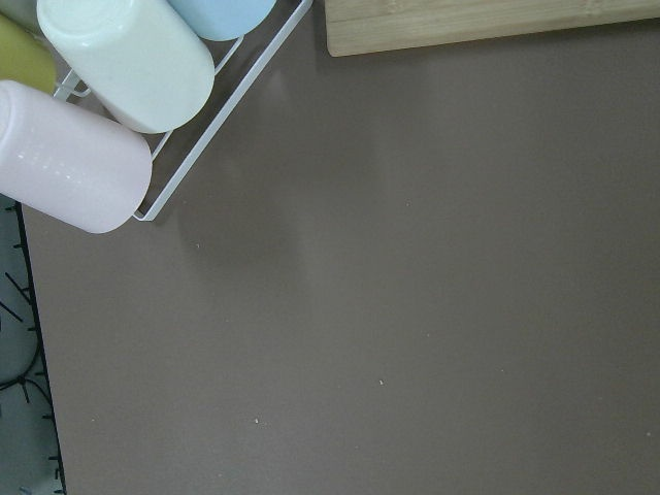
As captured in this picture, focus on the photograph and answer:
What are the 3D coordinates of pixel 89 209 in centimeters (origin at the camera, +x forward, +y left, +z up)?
(29.0, 14.6, 2.4)

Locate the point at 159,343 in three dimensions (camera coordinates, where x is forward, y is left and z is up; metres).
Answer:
(0.407, 0.145, -0.079)

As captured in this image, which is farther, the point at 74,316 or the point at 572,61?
the point at 74,316

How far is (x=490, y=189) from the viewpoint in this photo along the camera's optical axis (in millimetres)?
356

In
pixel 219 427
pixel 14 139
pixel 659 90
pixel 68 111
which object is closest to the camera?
pixel 14 139

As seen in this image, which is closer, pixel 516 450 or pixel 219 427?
pixel 516 450

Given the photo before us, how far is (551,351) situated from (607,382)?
0.045m

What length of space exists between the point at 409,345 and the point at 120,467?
27.5 cm

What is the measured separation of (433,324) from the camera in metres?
0.368

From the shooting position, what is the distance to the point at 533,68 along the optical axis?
348 mm

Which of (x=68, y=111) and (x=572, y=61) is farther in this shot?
(x=572, y=61)

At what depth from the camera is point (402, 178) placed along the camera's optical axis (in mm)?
367

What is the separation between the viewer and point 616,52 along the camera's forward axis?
0.338 meters

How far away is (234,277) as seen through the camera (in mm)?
394

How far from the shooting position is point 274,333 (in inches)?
15.34

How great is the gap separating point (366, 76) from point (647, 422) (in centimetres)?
32.8

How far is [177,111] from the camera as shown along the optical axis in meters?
0.302

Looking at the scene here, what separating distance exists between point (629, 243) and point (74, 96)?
1.497 feet

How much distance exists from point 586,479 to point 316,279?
0.250 m

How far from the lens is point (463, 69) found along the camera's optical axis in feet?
1.169

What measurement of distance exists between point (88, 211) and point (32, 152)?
1.88 inches

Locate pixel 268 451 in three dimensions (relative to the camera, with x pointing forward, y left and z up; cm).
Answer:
(39.4, 5.1, -16.5)

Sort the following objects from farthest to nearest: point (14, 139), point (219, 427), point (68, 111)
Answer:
1. point (219, 427)
2. point (68, 111)
3. point (14, 139)
